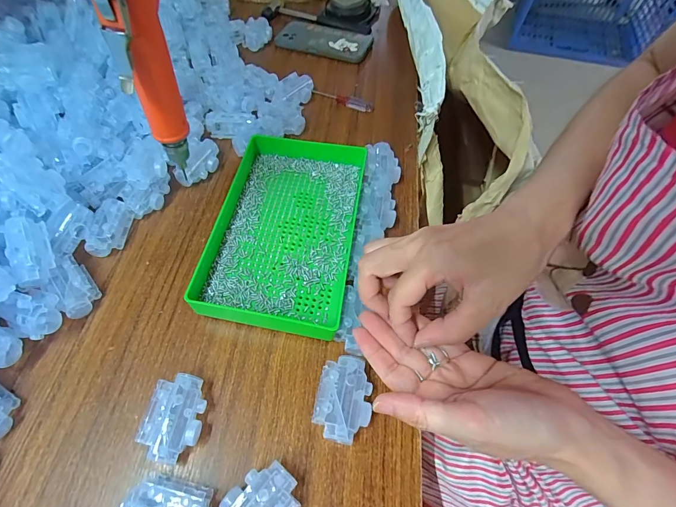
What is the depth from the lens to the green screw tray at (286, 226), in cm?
39.2
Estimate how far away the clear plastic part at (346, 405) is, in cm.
30.2
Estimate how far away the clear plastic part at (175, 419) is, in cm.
29.7
